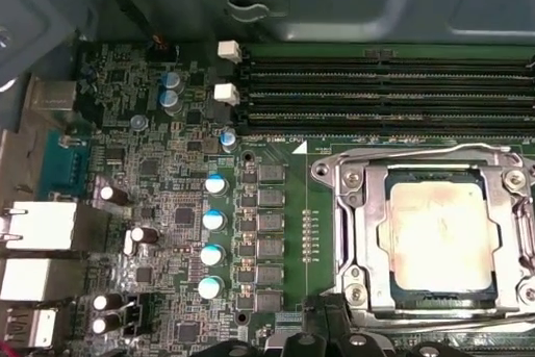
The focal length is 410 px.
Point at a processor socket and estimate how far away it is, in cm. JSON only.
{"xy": [437, 251], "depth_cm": 16.4}
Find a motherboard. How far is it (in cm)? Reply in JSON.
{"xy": [238, 211], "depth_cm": 17.5}
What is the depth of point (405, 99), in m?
0.187
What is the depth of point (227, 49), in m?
0.176
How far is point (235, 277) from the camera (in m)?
0.168
